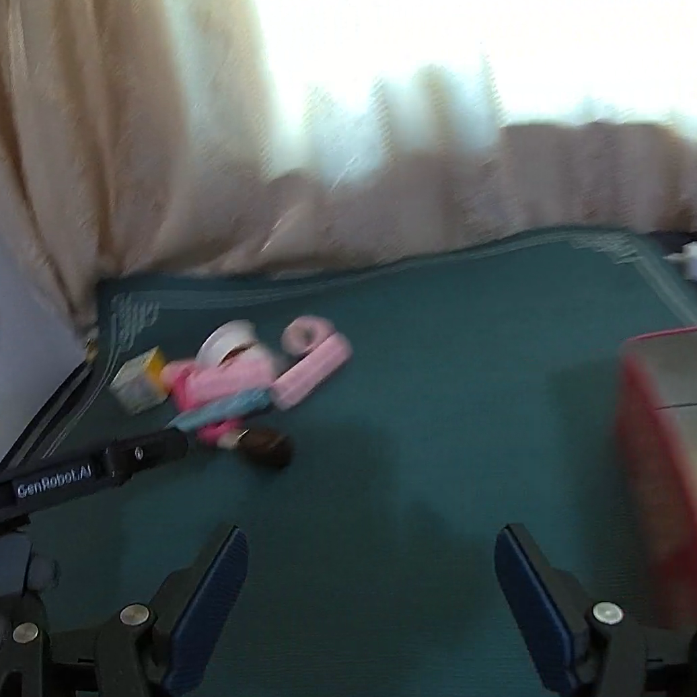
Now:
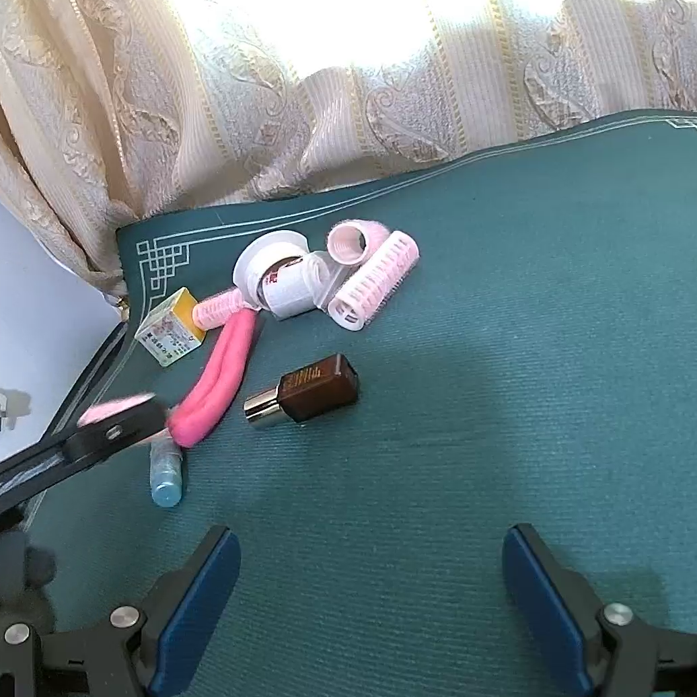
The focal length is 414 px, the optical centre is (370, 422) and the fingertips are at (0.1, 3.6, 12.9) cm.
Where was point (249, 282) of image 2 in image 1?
[214, 361]
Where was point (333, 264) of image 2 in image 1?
[280, 356]
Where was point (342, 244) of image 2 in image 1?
[293, 338]
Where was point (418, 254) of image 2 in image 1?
[352, 351]
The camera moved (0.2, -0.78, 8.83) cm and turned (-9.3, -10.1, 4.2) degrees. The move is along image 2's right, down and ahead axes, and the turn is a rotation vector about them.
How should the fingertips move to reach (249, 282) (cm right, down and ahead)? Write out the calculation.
Same point in image 1: (214, 361)
Lens distortion: too large to triangulate
Depth by eye: about 26.8 cm
Right of the camera: about -8.4 cm
Down from the camera: about -9.7 cm
From the fingertips = (right, down, depth) - fingertips = (-8.4, -9.7, 26.8) - (0.1, 3.6, 12.9) = (-8.5, -13.3, 13.9) cm
Between the fingers? no
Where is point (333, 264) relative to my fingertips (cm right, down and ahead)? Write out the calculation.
Same point in image 1: (280, 356)
Lens distortion: too large to triangulate
Depth by eye: about 24.8 cm
Right of the camera: about -2.3 cm
Down from the camera: about -10.0 cm
From the fingertips = (right, down, depth) - fingertips = (-2.3, -10.0, 24.8) - (0.1, 3.6, 12.9) = (-2.4, -13.6, 11.9) cm
Between the fingers? no
